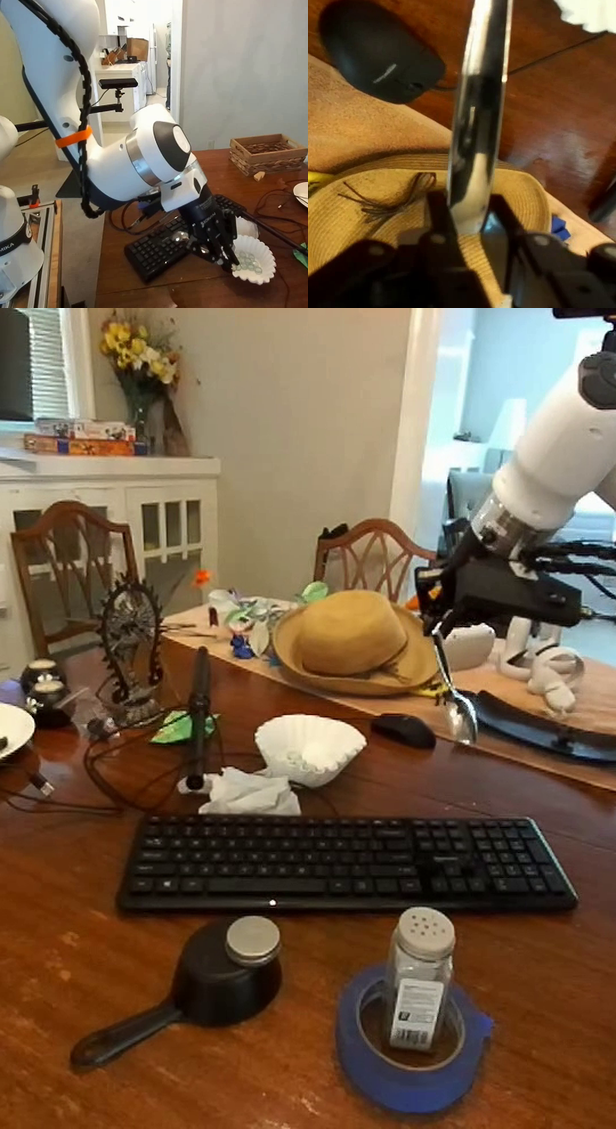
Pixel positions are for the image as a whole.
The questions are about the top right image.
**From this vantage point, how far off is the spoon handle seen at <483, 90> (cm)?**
It's roughly 15.9 cm from the lens.

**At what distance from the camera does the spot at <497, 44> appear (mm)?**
It's about 156 mm away.

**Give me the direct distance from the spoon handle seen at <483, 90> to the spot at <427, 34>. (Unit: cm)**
It comes to 19.2 cm.

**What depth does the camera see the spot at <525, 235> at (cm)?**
13.6 cm from the camera.

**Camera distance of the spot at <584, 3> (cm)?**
The spot at <584, 3> sits about 30.7 cm away.

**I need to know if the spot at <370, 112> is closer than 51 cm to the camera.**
yep

